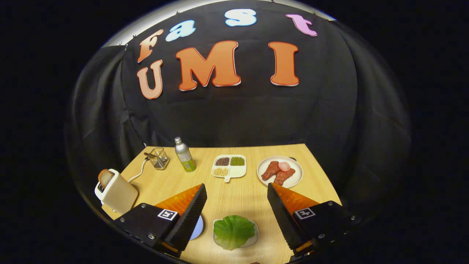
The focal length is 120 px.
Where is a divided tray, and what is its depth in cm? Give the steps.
Location: (229, 167)
Edge pixels: (212, 168), (246, 168)
Span in pixels = 246 - 212 = 34 px
True span ≈ 16.4 cm
Depth = focal length * true span / span in pixels = 120 * 16.4 / 34 = 57.9 cm
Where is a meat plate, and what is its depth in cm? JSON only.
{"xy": [280, 171], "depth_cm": 48.0}
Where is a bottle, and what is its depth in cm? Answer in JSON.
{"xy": [184, 154], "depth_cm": 49.2}
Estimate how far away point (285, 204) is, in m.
0.087
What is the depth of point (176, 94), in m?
0.639
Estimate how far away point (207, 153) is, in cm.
69.9
